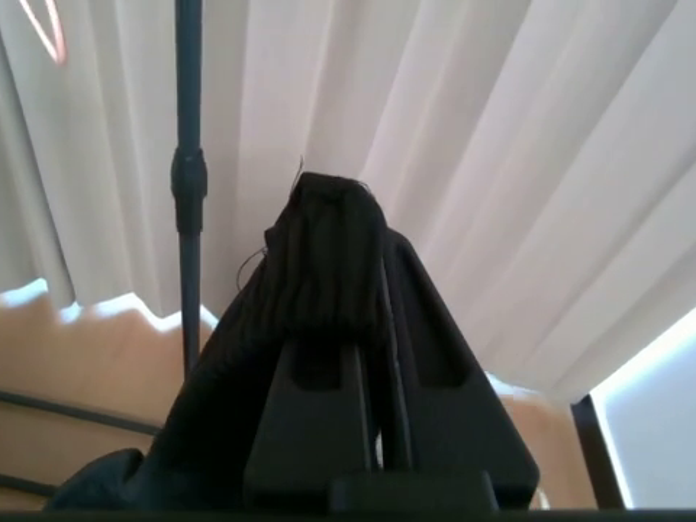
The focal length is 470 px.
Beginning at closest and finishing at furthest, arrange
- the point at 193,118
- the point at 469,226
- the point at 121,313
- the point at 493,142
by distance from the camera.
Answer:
the point at 193,118 < the point at 493,142 < the point at 469,226 < the point at 121,313

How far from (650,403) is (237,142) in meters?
1.108

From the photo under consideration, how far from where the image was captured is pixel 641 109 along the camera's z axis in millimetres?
761

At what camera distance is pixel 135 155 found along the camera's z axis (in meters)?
0.882

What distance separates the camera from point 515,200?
0.912 meters

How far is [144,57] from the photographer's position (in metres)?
0.761

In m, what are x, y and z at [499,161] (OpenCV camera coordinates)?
(0.267, -0.177, 0.852)

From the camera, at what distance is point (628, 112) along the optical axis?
0.764 m

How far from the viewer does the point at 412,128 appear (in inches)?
33.20

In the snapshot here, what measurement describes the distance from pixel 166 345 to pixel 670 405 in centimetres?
121.2

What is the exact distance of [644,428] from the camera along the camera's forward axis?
3.737 ft

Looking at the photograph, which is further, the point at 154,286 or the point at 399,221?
the point at 154,286

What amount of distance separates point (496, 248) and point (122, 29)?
0.795m

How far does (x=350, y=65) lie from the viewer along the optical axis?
78.5 centimetres

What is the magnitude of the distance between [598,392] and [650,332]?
27.0 cm

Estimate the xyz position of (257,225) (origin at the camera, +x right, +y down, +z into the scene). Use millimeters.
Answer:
(-197, -77, 1014)

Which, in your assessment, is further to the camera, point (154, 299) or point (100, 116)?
point (154, 299)

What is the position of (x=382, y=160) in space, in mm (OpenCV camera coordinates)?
(62, -187, 880)

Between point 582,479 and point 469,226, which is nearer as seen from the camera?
point 469,226

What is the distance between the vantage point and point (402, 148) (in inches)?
34.33

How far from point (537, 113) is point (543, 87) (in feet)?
0.146

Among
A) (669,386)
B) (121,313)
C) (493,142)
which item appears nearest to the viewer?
(493,142)

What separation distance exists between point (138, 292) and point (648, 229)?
1178 millimetres
